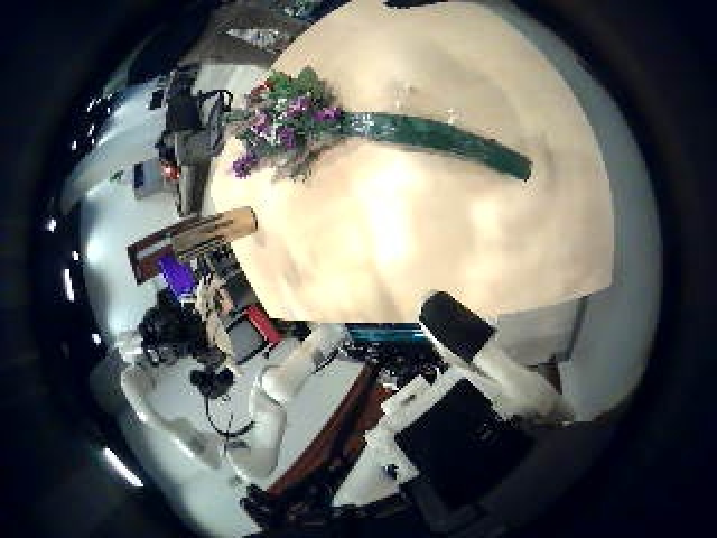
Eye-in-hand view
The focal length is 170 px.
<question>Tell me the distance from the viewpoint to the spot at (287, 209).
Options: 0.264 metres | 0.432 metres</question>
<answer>0.432 metres</answer>
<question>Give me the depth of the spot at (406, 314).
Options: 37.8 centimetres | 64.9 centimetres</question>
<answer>37.8 centimetres</answer>
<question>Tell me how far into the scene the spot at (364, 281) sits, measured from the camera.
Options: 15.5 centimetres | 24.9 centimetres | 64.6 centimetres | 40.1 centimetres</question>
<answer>40.1 centimetres</answer>
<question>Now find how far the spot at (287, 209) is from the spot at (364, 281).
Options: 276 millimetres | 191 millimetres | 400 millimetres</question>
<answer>276 millimetres</answer>
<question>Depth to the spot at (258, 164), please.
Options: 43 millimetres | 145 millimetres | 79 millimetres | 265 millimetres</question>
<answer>265 millimetres</answer>
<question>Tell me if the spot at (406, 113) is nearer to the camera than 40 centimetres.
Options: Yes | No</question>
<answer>Yes</answer>
